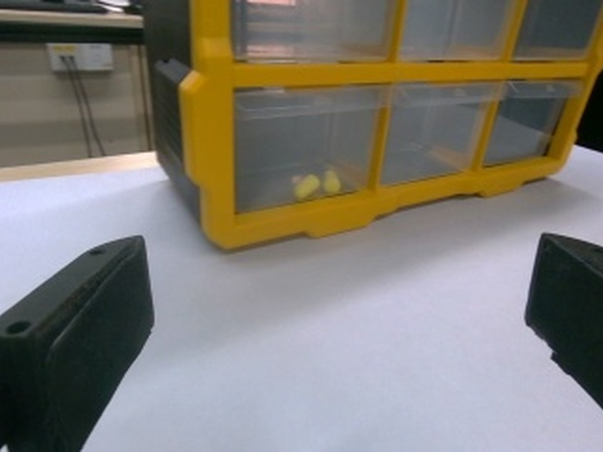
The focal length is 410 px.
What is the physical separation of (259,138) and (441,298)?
0.489 ft

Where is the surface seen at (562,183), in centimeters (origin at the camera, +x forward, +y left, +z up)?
(43.7, -27.9, 4.5)

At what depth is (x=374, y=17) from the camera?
10.19 inches

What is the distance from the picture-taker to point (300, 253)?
27.9 cm

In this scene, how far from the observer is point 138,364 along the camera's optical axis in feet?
0.61

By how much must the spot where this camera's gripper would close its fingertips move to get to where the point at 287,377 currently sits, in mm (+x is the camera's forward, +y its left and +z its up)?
(75, 16, -63)

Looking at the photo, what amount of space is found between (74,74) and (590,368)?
1.45 meters

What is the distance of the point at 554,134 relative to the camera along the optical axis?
425 mm

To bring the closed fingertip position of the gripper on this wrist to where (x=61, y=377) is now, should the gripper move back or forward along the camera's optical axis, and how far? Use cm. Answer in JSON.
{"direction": "back", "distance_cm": 5.2}

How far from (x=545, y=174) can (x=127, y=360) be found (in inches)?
17.93

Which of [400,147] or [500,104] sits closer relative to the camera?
[400,147]

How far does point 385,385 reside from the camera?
0.19 meters

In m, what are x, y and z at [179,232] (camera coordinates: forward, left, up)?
(0.290, 0.087, -0.005)

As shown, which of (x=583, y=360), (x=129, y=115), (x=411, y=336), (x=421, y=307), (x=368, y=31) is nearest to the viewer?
(x=583, y=360)

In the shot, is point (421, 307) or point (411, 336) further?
point (421, 307)

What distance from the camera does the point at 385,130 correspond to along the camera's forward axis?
298 millimetres

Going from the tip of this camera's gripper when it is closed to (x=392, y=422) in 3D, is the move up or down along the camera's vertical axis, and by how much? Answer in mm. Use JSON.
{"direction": "down", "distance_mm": 77}

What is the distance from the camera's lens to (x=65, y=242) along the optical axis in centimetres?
26.8

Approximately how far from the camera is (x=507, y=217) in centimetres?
35.4

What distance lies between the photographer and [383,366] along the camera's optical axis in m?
0.20

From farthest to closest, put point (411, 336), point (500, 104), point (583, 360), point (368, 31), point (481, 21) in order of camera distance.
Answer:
point (500, 104) > point (481, 21) > point (368, 31) > point (411, 336) > point (583, 360)

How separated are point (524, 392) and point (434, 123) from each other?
0.21m

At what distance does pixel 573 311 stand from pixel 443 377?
12.9 centimetres

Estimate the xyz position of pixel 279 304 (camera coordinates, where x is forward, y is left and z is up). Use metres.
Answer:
(0.232, 0.012, -0.044)

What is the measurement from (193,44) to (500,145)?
0.30m

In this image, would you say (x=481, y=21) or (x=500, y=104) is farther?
(x=500, y=104)

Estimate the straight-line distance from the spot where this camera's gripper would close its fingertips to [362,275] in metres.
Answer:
0.15
